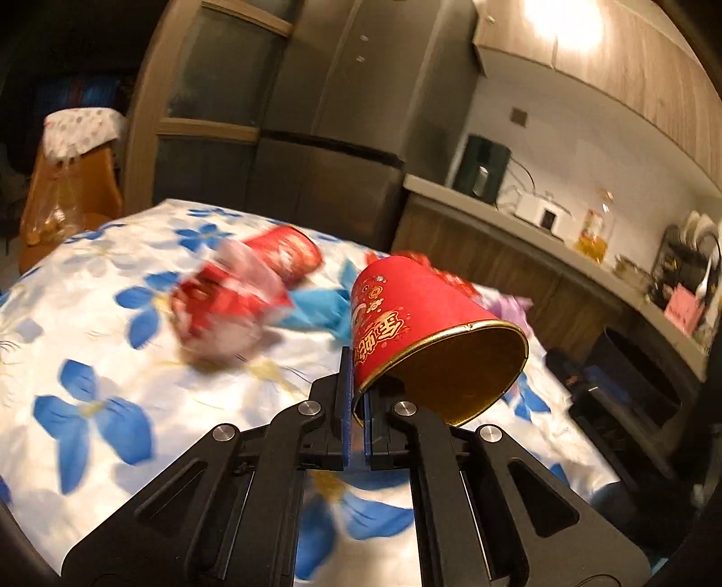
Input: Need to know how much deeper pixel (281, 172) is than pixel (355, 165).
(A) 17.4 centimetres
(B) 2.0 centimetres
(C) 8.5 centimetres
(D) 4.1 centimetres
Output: A
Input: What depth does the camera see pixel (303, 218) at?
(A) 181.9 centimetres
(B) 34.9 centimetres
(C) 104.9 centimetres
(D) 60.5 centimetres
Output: C
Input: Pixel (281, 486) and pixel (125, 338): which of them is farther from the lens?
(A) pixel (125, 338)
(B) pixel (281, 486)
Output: A
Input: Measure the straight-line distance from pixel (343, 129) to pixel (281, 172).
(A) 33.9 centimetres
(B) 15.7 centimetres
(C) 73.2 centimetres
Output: A
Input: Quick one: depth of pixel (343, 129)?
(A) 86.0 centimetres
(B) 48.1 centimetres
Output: A
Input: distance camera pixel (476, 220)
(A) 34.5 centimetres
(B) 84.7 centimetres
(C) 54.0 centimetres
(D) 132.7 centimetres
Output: B
